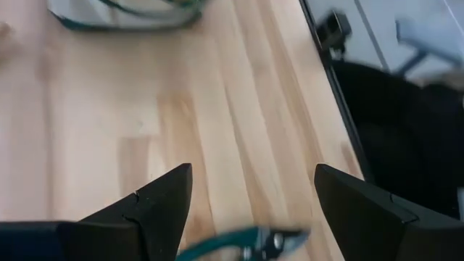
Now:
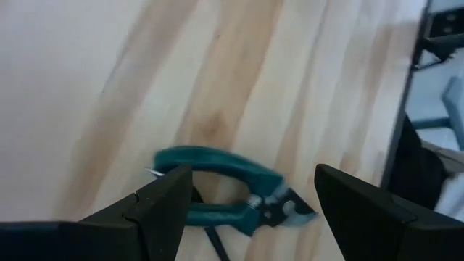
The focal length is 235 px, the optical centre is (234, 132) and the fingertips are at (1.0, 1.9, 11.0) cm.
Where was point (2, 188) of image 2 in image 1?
out of view
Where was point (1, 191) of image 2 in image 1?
out of view
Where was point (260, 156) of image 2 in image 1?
[239, 221]
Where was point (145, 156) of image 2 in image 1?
out of view
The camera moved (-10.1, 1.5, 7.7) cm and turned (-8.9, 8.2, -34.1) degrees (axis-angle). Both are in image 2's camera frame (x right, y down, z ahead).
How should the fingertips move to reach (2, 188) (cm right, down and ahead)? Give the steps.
Match in image 1: out of view, so can't triangulate
Depth by eye ~ 11.3 cm
Right of the camera = (x - centre x) * depth / focal length = (2 - 234) * 11.3 / 235 = -11.2 cm
Down from the camera = (y - centre y) * depth / focal length = (188 - 132) * 11.3 / 235 = 2.7 cm
From the fingertips = (right, down, depth) - fingertips = (-11.2, 2.7, 11.3) - (1.0, 1.9, 11.0) = (-12.2, 0.8, 0.3) cm
Would the fingertips close on that exact spot? no
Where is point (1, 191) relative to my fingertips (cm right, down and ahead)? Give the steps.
Match in image 1: out of view, so can't triangulate
Depth by eye ~ 11.3 cm
Right of the camera = (x - centre x) * depth / focal length = (1 - 234) * 11.3 / 235 = -11.2 cm
Down from the camera = (y - centre y) * depth / focal length = (191 - 132) * 11.3 / 235 = 2.8 cm
From the fingertips = (right, down, depth) - fingertips = (-11.2, 2.8, 11.3) - (1.0, 1.9, 11.0) = (-12.2, 0.9, 0.3) cm
Would the fingertips close on that exact spot? no
